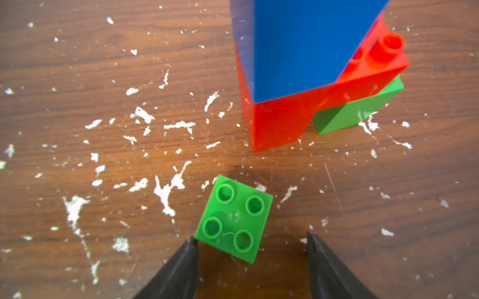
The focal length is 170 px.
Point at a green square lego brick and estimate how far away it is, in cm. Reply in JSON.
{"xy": [232, 224], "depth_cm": 8.2}
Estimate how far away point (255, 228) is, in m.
0.081
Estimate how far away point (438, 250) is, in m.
0.094
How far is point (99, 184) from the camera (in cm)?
11.1
